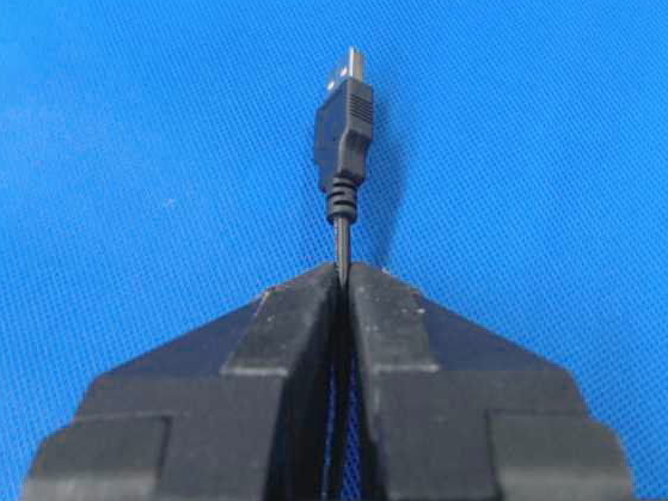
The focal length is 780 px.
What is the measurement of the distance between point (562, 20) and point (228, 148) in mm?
91

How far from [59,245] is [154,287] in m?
0.025

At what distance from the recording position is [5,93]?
19.6 centimetres

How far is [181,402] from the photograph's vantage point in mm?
88

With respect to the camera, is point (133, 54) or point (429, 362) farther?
point (133, 54)

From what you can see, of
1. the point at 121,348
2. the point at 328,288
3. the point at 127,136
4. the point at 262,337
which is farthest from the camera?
the point at 127,136

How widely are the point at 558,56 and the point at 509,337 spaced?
0.074 metres

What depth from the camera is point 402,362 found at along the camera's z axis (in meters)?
0.101

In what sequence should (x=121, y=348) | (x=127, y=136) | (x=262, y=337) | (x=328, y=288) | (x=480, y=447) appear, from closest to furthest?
(x=480, y=447)
(x=262, y=337)
(x=328, y=288)
(x=121, y=348)
(x=127, y=136)

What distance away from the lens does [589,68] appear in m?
0.190

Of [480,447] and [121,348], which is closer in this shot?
[480,447]

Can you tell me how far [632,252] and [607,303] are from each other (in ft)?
0.045

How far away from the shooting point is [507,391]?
0.090m

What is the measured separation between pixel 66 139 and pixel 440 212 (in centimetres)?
9.1

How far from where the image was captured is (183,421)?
8.4 cm

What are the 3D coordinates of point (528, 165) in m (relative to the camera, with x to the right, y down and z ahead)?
(0.045, -0.020, 0.180)

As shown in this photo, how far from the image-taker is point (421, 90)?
18.9 cm

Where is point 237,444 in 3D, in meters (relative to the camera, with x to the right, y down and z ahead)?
(-0.010, 0.020, 0.082)

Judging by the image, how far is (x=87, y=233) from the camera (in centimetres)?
17.5

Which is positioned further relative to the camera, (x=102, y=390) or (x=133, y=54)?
(x=133, y=54)

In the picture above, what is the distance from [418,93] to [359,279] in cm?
6.7

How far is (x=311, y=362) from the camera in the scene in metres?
0.112

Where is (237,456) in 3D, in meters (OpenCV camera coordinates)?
(-0.010, 0.021, 0.081)
